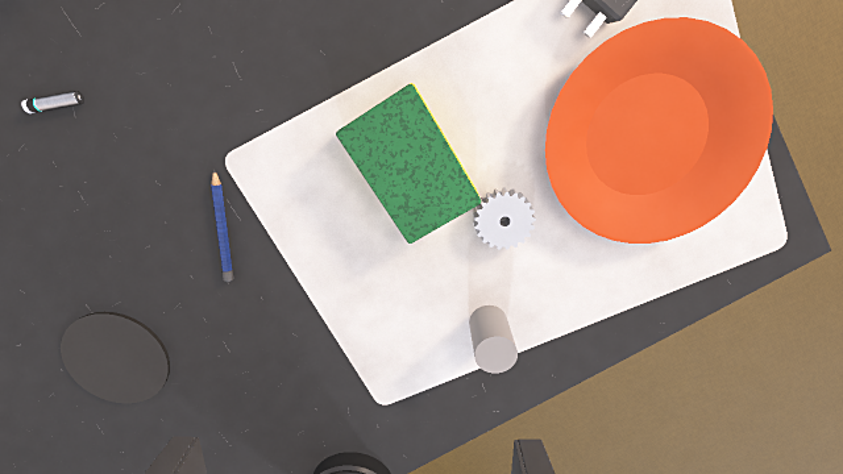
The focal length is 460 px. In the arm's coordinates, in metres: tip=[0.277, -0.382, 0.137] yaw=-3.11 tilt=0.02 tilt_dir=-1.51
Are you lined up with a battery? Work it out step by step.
Battery: pixel (53, 102)
Spot straight below the gripper: (399, 228)
Error right in the image ~ -0.269 m
Error up in the image ~ 0.097 m
Image right, in the arm's axes = (cos(yaw), sin(yaw)) = (cos(-3.11), sin(-3.11)) = (-1.000, -0.032)
Image up, in the arm's axes = (-sin(yaw), cos(yaw)) = (0.032, -1.000)
Move = error right * image right + error up * image up = -0.269 * (-1.000, -0.032) + 0.097 * (0.032, -1.000) = (0.272, -0.088) m
New position = tip + move = (0.277, -0.382) + (0.272, -0.088) = (0.549, -0.470) m
Distance to move = sqrt(0.272**2 + (-0.088)**2) = 0.286 m
Lined up (within 0.02 m)? 0.286 >= 0.02, so no
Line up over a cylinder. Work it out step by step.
Cylinder: pixel (491, 340)
Spot straight below the gripper: (399, 228)
Error right in the image ~ 0.074 m
Error up in the image ~ -0.090 m
Image right, in the arm's axes = (cos(yaw), sin(yaw)) = (cos(-3.11), sin(-3.11)) = (-1.000, -0.032)
Image up, in the arm's axes = (-sin(yaw), cos(yaw)) = (0.032, -1.000)
Move = error right * image right + error up * image up = 0.074 * (-1.000, -0.032) + (-0.090) * (0.032, -1.000) = (-0.077, 0.088) m
New position = tip + move = (0.277, -0.382) + (-0.077, 0.088) = (0.200, -0.294) m
Distance to move = sqrt((-0.077)**2 + 0.088**2) = 0.117 m
Lined up before the move (within 0.02 m)? 0.117 >= 0.02, so no
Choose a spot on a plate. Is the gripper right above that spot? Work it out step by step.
Plate: pixel (659, 131)
Spot straight below the gripper: (399, 228)
Error right in the image ~ 0.205 m
Error up in the image ~ 0.071 m
Image right, in the arm's axes = (cos(yaw), sin(yaw)) = (cos(-3.11), sin(-3.11)) = (-1.000, -0.032)
Image up, in the arm's axes = (-sin(yaw), cos(yaw)) = (0.032, -1.000)
Move = error right * image right + error up * image up = 0.205 * (-1.000, -0.032) + 0.071 * (0.032, -1.000) = (-0.203, -0.078) m
New position = tip + move = (0.277, -0.382) + (-0.203, -0.078) = (0.074, -0.460) m
Distance to move = sqrt((-0.203)**2 + (-0.078)**2) = 0.217 m
Lined up (within 0.02 m)? 0.217 >= 0.02, so no
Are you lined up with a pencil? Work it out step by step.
Pencil: pixel (221, 228)
Spot straight below the gripper: (399, 228)
Error right in the image ~ -0.154 m
Error up in the image ~ -0.009 m
Image right, in the arm's axes = (cos(yaw), sin(yaw)) = (cos(-3.11), sin(-3.11)) = (-1.000, -0.032)
Image up, in the arm's axes = (-sin(yaw), cos(yaw)) = (0.032, -1.000)
Move = error right * image right + error up * image up = -0.154 * (-1.000, -0.032) + (-0.009) * (0.032, -1.000) = (0.154, 0.014) m
New position = tip + move = (0.277, -0.382) + (0.154, 0.014) = (0.431, -0.368) m
Distance to move = sqrt(0.154**2 + 0.014**2) = 0.155 m
Lined up (within 0.02 m)? 0.155 >= 0.02, so no
